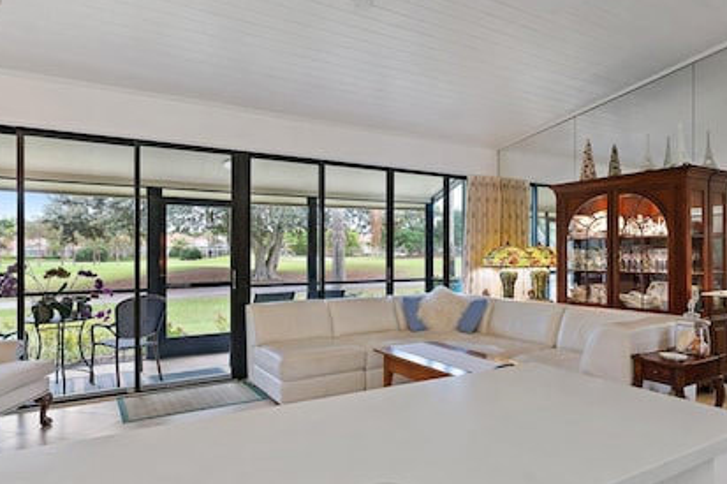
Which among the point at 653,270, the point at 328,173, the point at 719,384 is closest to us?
the point at 719,384

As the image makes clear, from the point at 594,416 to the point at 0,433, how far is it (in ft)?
12.6

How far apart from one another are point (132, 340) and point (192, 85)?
7.62 feet

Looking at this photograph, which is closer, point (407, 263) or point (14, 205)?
point (14, 205)

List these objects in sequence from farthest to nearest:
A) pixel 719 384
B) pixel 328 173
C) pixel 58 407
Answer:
pixel 328 173 > pixel 58 407 > pixel 719 384

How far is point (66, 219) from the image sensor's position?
427cm

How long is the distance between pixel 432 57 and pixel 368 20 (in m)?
0.78

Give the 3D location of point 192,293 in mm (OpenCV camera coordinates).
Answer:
(-1809, 549, 5222)

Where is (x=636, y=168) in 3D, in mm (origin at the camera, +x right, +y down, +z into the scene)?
(2806, -748, 5263)

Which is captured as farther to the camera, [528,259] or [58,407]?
[528,259]

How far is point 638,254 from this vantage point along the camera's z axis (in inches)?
189

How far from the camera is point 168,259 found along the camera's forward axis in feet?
16.4

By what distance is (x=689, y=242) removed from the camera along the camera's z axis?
4.31m

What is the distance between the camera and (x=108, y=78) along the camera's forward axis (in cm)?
412

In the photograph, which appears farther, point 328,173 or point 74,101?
point 328,173

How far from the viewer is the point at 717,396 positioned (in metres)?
3.31

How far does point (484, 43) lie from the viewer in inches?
160

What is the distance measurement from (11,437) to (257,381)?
182cm

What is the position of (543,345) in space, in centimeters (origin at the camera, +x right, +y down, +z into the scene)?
(157, 92, 437)

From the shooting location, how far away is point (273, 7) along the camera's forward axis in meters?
3.44

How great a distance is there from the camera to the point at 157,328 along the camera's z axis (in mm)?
4632

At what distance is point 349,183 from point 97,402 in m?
3.29

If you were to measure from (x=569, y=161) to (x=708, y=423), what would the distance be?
5260 millimetres
